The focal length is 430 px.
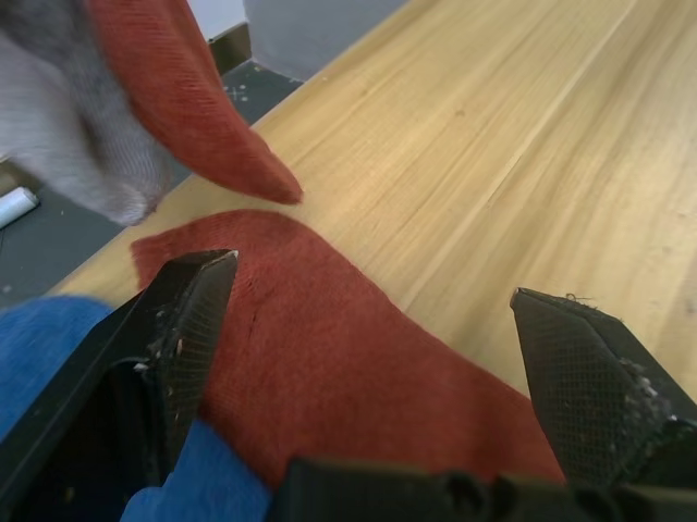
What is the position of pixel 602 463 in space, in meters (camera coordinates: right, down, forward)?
(0.042, 0.033, 0.070)

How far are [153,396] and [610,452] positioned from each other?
0.235ft

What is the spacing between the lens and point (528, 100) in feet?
0.82

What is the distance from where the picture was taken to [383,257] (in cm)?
19.3

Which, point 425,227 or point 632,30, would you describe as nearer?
point 425,227

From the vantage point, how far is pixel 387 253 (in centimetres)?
19.4

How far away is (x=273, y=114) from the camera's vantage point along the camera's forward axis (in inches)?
9.87

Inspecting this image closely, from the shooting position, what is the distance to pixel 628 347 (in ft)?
0.24

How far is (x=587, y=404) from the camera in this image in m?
0.07

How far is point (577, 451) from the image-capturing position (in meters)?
0.08

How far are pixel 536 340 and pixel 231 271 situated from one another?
2.84 inches

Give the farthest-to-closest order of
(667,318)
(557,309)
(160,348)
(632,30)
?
(632,30)
(667,318)
(557,309)
(160,348)

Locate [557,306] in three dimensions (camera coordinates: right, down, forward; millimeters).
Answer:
(44, 9, 90)

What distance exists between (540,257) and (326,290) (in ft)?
0.33

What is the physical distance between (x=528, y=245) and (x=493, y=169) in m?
0.05

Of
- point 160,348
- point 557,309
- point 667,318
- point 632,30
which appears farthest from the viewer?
point 632,30

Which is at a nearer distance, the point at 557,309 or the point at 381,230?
the point at 557,309

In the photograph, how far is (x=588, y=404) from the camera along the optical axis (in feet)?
0.24

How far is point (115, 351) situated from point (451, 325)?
0.444 feet

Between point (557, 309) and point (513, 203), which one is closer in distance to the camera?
point (557, 309)

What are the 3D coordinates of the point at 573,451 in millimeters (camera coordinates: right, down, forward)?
(41, 35, 78)

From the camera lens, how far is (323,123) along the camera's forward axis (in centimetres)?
24.6

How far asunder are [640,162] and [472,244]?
4.13 inches
